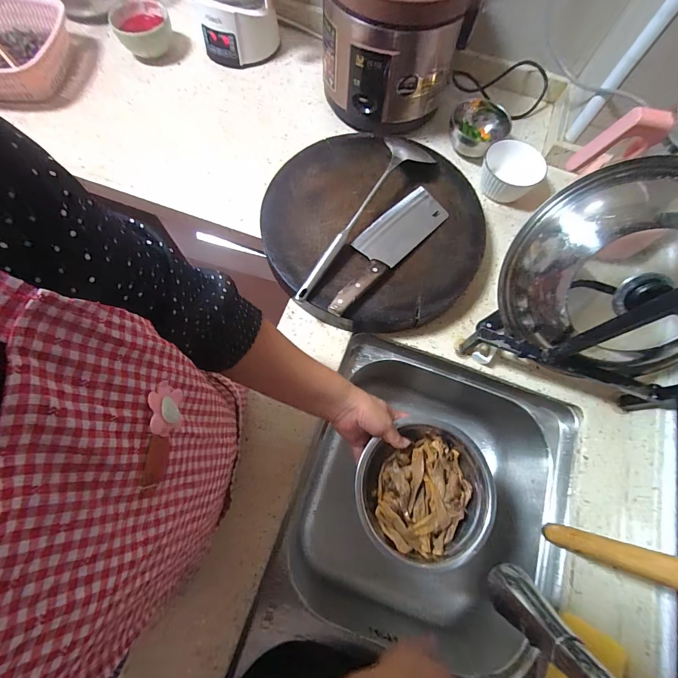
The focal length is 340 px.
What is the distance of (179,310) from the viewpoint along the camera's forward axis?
289mm

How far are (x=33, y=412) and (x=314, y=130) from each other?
709 millimetres

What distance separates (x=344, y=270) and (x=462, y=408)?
388mm

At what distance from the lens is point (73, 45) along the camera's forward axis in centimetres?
72.0

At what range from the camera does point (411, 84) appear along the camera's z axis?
2.021 ft

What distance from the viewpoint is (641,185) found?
16.78 inches

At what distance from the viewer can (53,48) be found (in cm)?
71.0

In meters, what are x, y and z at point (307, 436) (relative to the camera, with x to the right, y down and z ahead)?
(-0.047, 0.146, 0.509)

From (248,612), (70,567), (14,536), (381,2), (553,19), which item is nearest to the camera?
(14,536)

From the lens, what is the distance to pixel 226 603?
43.6 centimetres

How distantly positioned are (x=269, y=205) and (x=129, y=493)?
0.484 m

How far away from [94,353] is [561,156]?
2.847 ft

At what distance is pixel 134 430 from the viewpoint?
0.220m

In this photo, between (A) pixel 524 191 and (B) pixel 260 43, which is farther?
(B) pixel 260 43

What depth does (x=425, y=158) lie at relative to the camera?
60.5 centimetres

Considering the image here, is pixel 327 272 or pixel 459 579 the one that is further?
pixel 459 579

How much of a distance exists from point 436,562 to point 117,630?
0.356 m

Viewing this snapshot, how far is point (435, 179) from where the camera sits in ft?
2.013

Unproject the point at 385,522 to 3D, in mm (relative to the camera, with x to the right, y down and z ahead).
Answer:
(62, 246, 456)

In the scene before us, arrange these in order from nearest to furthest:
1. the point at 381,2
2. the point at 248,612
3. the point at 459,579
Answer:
the point at 248,612, the point at 381,2, the point at 459,579

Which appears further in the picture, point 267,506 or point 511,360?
point 511,360

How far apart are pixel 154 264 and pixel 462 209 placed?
0.529 metres

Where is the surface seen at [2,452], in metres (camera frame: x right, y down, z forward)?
(-0.157, 0.053, 0.159)
